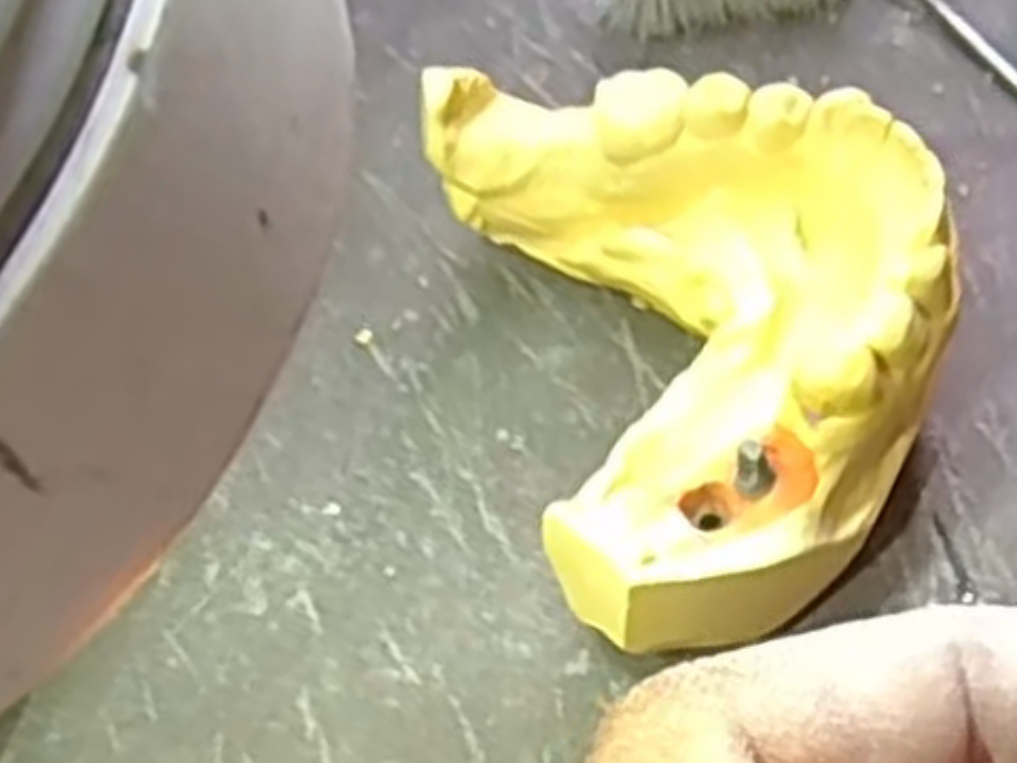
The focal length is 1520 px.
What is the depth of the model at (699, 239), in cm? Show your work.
Edges: (667, 69), (667, 656)
Physical size ≈ 7.0 cm
Size in the image = 656 − 69 = 587 px
Distance = focal length × physical size ÷ size in the image = 1520 × 7.0 ÷ 587 = 18.1 cm
